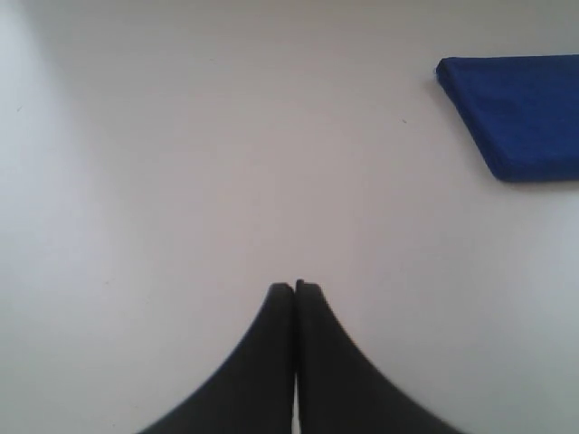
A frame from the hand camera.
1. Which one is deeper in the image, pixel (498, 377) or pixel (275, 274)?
pixel (275, 274)
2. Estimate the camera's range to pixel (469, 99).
about 15.8 inches
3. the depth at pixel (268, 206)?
about 12.7 inches
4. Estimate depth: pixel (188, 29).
about 22.4 inches
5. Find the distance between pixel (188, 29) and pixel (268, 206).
about 13.8 inches
